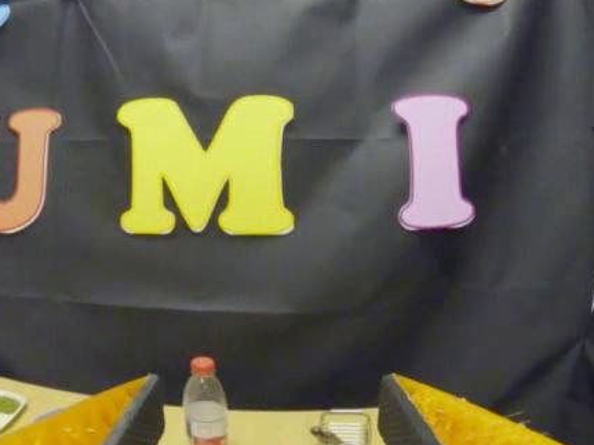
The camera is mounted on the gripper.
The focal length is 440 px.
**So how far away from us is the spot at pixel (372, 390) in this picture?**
Approx. 94.0 centimeters

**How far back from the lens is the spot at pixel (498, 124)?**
Approx. 85.9 centimeters

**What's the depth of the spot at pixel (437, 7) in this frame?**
Approx. 84.5 centimeters

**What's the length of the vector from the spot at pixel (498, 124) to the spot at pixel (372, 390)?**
Approx. 72.7 centimeters

